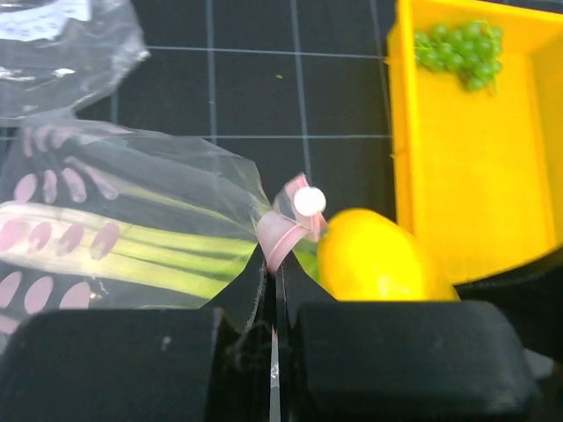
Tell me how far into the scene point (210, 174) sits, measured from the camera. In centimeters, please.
About 35 centimeters from the camera.
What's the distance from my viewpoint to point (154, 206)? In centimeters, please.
Point (154, 206) sits about 33 centimeters away.
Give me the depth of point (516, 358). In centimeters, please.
That's 3 centimeters.
